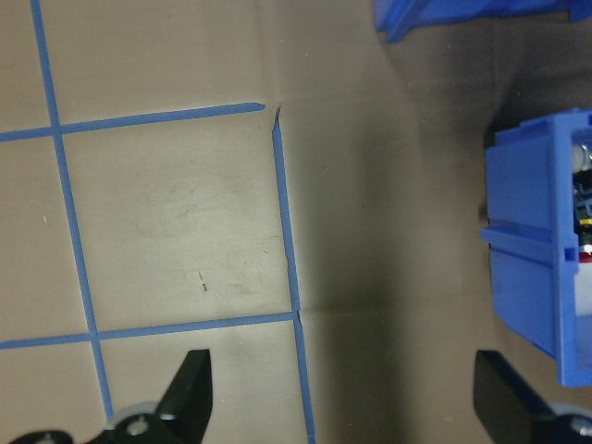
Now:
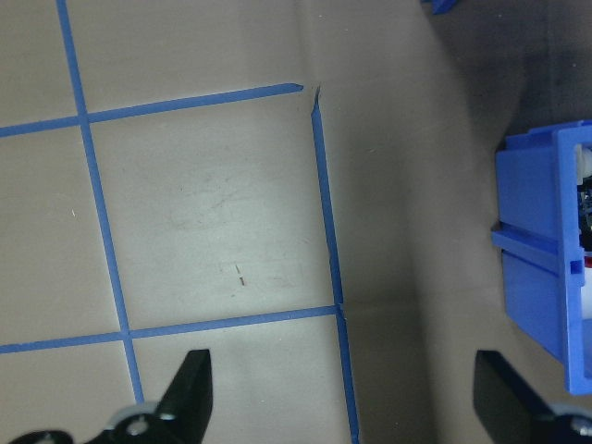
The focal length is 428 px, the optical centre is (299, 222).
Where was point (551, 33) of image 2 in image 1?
[497, 63]
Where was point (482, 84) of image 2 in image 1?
[432, 108]
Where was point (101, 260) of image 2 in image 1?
[70, 264]
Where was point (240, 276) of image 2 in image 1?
[203, 282]
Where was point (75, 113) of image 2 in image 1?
[48, 124]
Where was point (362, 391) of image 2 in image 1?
[316, 393]
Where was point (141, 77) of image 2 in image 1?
[111, 92]
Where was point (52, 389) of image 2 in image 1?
[21, 387]
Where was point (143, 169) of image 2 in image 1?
[112, 179]
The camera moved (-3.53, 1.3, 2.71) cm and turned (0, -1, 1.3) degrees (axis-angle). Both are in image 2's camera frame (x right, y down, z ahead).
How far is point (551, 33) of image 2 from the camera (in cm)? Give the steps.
Same point in image 1: (497, 63)
Lens distortion: small
Without the rotation = (497, 63) rotated by (0, 1, -1.3) degrees = (502, 57)
Shift in x = 502 - 551 = -49 px
Pixels from centre = 502 - 299 = 203 px
Depth = (focal length * move right - pixels from centre * move ahead) / shift = (428 * (-3.53) - 203 * 2.71) / (-49) = (-1510.84 - 550.13) / (-49) = -2060.97 / (-49) = 42.1 cm
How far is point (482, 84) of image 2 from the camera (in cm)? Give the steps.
Same point in image 1: (432, 108)
Lens distortion: small
Without the rotation = (432, 108) rotated by (0, 1, -1.3) degrees = (438, 104)
Shift in x = 438 - 482 = -44 px
Pixels from centre = 438 - 299 = 139 px
Depth = (focal length * move right - pixels from centre * move ahead) / shift = (428 * (-3.53) - 139 * 2.71) / (-44) = (-1510.84 - 376.69) / (-44) = -1887.53 / (-44) = 42.9 cm
